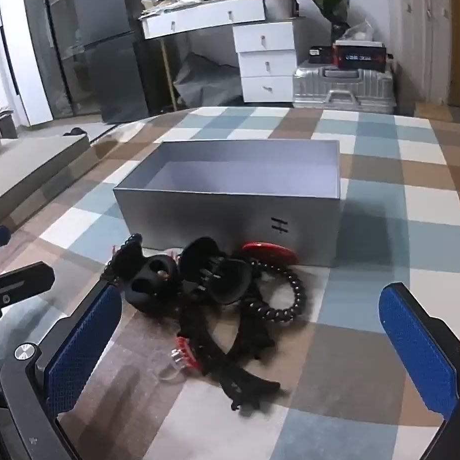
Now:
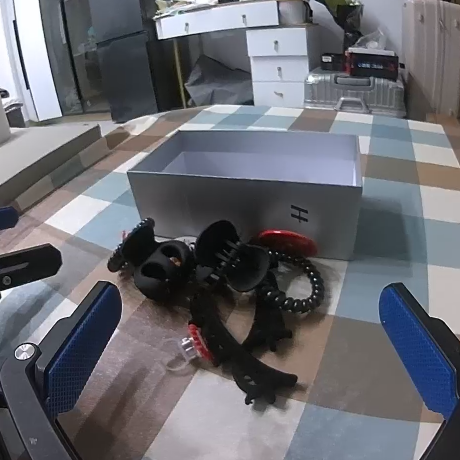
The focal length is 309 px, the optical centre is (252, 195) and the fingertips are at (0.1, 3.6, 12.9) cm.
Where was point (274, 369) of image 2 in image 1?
[257, 377]
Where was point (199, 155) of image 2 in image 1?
[184, 165]
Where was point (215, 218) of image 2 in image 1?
[198, 233]
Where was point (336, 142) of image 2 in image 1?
[317, 149]
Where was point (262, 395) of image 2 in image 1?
[248, 401]
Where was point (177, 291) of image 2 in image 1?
[168, 301]
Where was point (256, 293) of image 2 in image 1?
[240, 304]
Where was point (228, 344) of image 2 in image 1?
[215, 353]
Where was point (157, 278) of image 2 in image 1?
[146, 293]
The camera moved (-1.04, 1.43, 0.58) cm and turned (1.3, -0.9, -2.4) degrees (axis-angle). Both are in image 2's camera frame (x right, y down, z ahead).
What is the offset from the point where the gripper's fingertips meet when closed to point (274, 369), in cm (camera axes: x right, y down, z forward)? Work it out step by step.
Match in image 1: (257, 377)
Lens distortion: too large to triangulate
Depth by eye ≈ 15.5 cm
Right of the camera ≈ 1.3 cm
Down from the camera ≈ 9.8 cm
Offset = (right, down, depth) − fingertips = (1.3, 9.8, 15.5) − (0.1, 3.6, 12.9) = (1.2, 6.2, 2.6) cm
Would closing now pinch that exact spot? no
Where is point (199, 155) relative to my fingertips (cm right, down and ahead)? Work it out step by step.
Match in image 1: (184, 165)
Lens distortion: small
With the camera's turn undone = (184, 165) rotated by (-1.3, 0.9, 2.4) degrees = (190, 169)
Disparity in y = 169 − 155 = 14 px
Pixels from centre = 169 − 195 = -26 px
Depth = (focal length × move down − pixels from centre × move ahead) / disparity = (309 × 1.43 − (-26) × 0.58) / 14 = (441.87 − (-15.08)) / 14 = 456.95 / 14 = 32.6 cm
Right of the camera ≈ -5.7 cm
Down from the camera ≈ -4.4 cm
Offset = (right, down, depth) − fingertips = (-5.7, -4.4, 32.6) − (0.1, 3.6, 12.9) = (-5.8, -8.0, 19.7) cm
Would closing now pinch that exact spot? no
